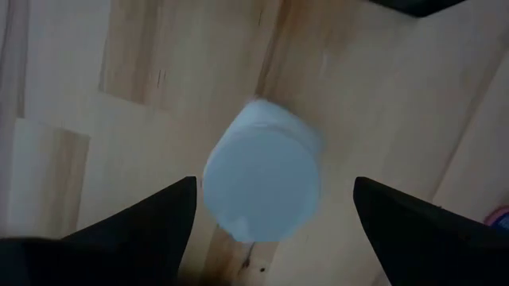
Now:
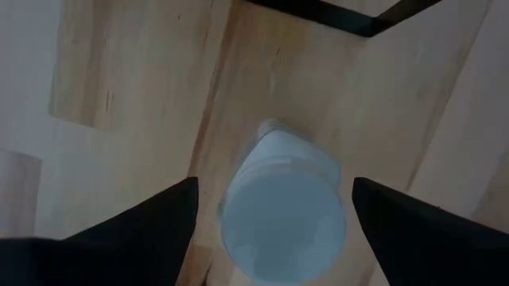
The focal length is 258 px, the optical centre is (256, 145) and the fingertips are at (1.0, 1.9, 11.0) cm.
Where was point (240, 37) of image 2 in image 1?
[295, 14]
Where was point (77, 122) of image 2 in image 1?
[127, 99]
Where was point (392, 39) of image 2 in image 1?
[444, 22]
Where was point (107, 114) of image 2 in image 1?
[159, 92]
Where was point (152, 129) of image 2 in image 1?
[202, 107]
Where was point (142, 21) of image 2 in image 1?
out of view
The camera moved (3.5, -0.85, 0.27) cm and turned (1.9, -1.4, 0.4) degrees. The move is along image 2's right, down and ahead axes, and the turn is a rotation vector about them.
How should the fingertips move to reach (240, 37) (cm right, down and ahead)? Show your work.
Same point in image 1: (295, 14)
Lens distortion: small
Corrected for the turn = (295, 14) rotated by (-1.9, 1.4, -0.4) degrees = (300, 24)
Shift in x = 300 − 240 = 60 px
Pixels from centre = 300 − 256 = 44 px
Depth = (focal length × move right − pixels from centre × move ahead) ÷ shift = (258 × 3.5 − 44 × 0.27) ÷ 60 = (903 − 11.88) ÷ 60 = 891.12 ÷ 60 = 14.9 cm
Right of the camera = (x − centre x) × depth ÷ focal length = (240 − 256) × 14.9 ÷ 258 = -0.9 cm
Down from the camera = (y − centre y) × depth ÷ focal length = (37 − 145) × 14.9 ÷ 258 = -6.2 cm
Offset = (right, down, depth) − fingertips = (-0.9, -6.2, 14.9) − (1.0, 1.9, 11.0) = (-1.9, -8.1, 3.9) cm
Between the fingers? no
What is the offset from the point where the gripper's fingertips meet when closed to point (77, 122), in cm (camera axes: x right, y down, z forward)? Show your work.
Same point in image 1: (127, 99)
Lens distortion: small
Corrected for the turn = (127, 99) rotated by (-1.9, 1.4, -0.4) degrees = (135, 109)
Shift in x = 135 − 77 = 58 px
Pixels from centre = 135 − 256 = -121 px
Depth = (focal length × move right − pixels from centre × move ahead) ÷ shift = (258 × 3.5 − (-121) × 0.27) ÷ 58 = (903 − (-32.67)) ÷ 58 = 935.67 ÷ 58 = 16.1 cm
Right of the camera = (x − centre x) × depth ÷ focal length = (77 − 256) × 16.1 ÷ 258 = -11.2 cm
Down from the camera = (y − centre y) × depth ÷ focal length = (122 − 145) × 16.1 ÷ 258 = -1.4 cm
Offset = (right, down, depth) − fingertips = (-11.2, -1.4, 16.1) − (1.0, 1.9, 11.0) = (-12.2, -3.3, 5.1) cm
Between the fingers? no
